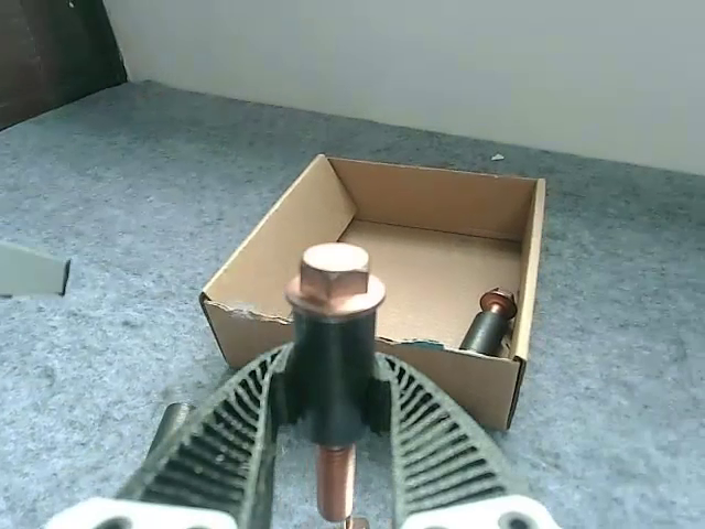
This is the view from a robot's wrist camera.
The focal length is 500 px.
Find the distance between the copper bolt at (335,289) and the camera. From the lens, the copper bolt at (335,289) is about 3.9 inches away.
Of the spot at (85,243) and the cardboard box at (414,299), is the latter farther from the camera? No.
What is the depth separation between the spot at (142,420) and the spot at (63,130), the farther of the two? Along the depth axis, the spot at (63,130) lies beyond the spot at (142,420) by 12.6 inches.
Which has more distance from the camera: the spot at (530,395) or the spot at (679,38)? Comparing the spot at (679,38) with the spot at (530,395), the object at greater depth is the spot at (679,38).
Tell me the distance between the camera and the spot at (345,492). From the viewpoint of this photo, the spot at (345,492) is 5.0 inches away.
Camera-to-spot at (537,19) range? In camera coordinates, the spot at (537,19) has a depth of 15.4 inches.
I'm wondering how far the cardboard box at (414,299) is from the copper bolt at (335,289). The Euclidean distance from the copper bolt at (335,289) to the cardboard box at (414,299) measures 8.1 inches.
